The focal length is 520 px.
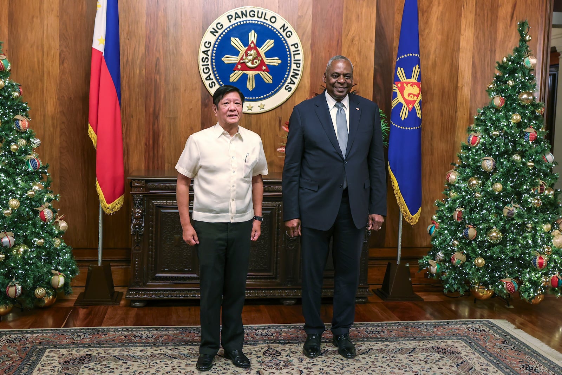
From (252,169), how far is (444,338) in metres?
1.64

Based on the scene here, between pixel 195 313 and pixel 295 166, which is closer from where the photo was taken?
pixel 295 166

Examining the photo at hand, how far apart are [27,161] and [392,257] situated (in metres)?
3.01

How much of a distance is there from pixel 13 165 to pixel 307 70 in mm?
2313

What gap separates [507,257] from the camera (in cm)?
387

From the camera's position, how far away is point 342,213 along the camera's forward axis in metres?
2.85

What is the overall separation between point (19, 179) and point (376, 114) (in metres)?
2.36

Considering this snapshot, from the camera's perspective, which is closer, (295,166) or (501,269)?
(295,166)

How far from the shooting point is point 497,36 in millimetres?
4578

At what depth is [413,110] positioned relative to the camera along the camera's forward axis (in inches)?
157

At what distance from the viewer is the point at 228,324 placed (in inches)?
108

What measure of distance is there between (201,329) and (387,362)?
1.03 meters

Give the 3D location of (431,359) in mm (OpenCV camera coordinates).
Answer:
(839, 957, 2904)

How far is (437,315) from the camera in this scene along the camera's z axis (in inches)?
146

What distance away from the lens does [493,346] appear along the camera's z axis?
10.2 ft

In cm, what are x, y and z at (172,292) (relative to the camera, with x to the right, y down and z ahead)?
(-78, 75, 373)

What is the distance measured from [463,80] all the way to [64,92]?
3335 mm

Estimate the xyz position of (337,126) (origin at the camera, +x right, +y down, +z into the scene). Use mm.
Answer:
(311, -333, 2852)

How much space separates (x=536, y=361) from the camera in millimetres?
2906

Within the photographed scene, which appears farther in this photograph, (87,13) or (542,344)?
(87,13)

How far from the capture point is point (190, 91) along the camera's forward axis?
4.17 meters
